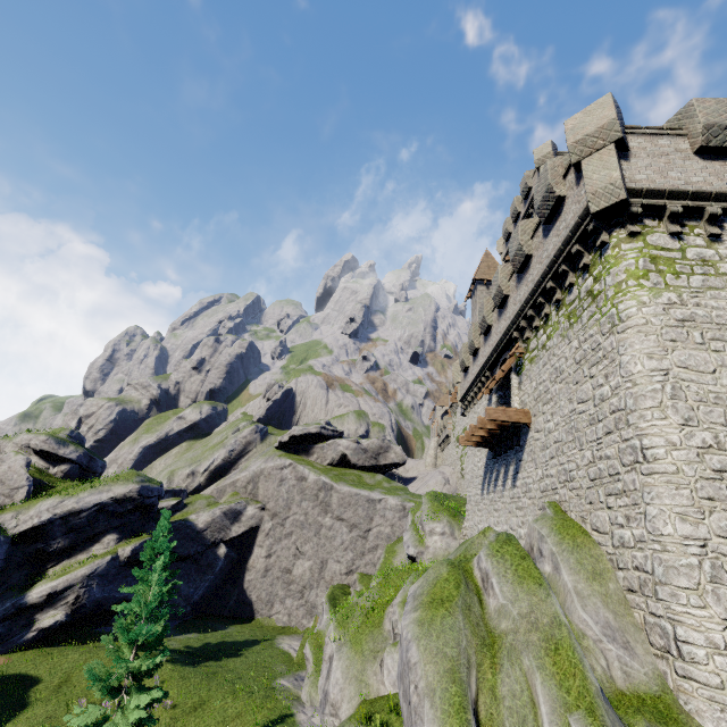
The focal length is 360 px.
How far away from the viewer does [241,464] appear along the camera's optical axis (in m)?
58.2

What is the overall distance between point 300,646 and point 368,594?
1785cm

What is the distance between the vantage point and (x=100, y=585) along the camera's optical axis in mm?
30469

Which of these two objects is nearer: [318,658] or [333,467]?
[318,658]

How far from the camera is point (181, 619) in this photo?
38250 millimetres

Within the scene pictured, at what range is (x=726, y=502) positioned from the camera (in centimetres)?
737

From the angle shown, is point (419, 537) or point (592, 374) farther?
point (419, 537)

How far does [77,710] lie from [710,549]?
26032 mm

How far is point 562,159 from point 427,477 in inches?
1896

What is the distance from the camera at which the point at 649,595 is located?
25.2 ft

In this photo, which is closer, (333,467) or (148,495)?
(148,495)

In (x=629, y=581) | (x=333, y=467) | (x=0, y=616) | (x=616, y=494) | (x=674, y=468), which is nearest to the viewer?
(x=674, y=468)

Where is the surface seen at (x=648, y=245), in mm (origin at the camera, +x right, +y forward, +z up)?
(7785, 9945, 3217)

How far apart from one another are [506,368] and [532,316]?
300 centimetres

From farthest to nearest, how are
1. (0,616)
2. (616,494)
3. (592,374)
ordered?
(0,616) → (592,374) → (616,494)

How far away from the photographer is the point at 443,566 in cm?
959

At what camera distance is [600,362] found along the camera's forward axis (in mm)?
10352

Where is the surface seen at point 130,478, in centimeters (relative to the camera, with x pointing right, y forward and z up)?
(-2230, 3472, -1101)

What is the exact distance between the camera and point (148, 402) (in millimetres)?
77188

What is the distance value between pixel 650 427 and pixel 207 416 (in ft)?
256

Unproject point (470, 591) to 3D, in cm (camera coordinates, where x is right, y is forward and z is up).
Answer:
(257, 871, -546)

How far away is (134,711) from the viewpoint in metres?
16.2

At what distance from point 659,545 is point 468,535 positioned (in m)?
18.1
